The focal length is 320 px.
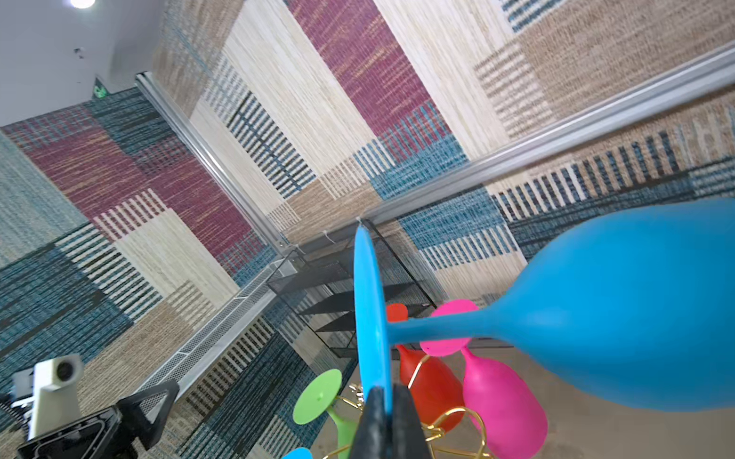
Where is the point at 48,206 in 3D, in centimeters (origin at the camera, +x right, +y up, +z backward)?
(-64.3, 4.4, -68.9)

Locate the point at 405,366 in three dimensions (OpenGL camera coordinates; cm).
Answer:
(5.6, -18.2, -45.1)

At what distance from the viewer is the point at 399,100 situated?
1.735ft

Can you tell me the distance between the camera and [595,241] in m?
0.121

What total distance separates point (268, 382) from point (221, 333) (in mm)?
188

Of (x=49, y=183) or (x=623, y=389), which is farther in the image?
(x=49, y=183)

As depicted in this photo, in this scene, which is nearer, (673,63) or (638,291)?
(638,291)

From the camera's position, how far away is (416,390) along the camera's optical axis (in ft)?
1.437

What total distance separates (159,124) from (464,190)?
795 millimetres

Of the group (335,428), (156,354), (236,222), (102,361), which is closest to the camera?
(102,361)

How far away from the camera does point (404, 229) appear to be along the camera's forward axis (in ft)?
2.324

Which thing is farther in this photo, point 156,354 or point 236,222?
point 236,222

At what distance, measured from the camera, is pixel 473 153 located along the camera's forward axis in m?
0.522

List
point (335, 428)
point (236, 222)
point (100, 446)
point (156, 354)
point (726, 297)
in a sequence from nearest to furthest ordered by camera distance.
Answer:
1. point (726, 297)
2. point (100, 446)
3. point (156, 354)
4. point (335, 428)
5. point (236, 222)

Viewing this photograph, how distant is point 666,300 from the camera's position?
0.101 m

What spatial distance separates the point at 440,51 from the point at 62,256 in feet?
2.653

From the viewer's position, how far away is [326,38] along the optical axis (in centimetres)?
52.6

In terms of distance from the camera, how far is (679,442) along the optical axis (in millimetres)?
385

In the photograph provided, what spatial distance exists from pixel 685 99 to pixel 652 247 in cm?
32.6

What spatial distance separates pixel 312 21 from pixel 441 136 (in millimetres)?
272

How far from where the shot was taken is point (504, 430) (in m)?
0.349

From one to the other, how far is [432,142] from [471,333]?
46.5 cm

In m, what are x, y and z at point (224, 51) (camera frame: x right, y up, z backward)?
(-0.282, 0.334, -0.655)
